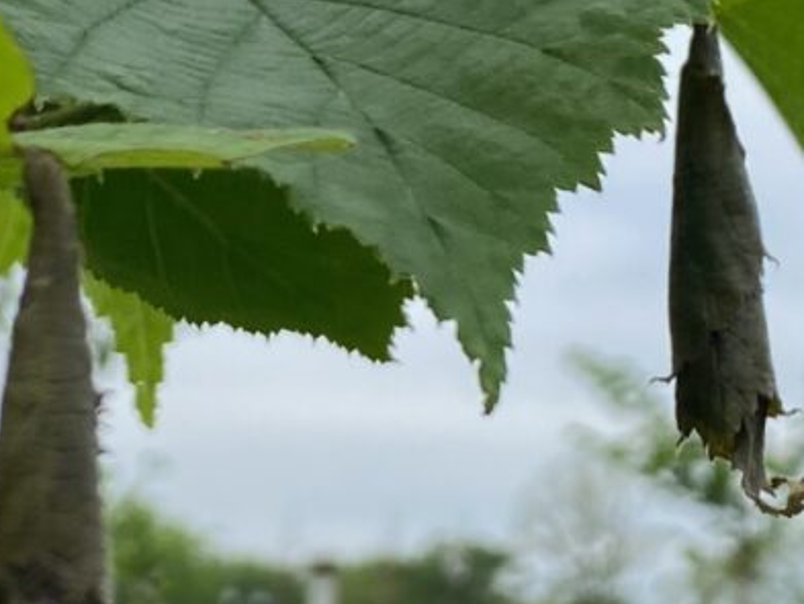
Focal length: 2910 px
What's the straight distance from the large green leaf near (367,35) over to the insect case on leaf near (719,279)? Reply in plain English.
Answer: Roughly 39 millimetres in a straight line.
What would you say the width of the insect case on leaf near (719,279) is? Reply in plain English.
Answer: Best guess: 8 millimetres.
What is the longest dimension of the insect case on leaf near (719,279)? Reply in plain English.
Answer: Approximately 41 millimetres.
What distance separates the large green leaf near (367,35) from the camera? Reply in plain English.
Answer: 231 millimetres from the camera.
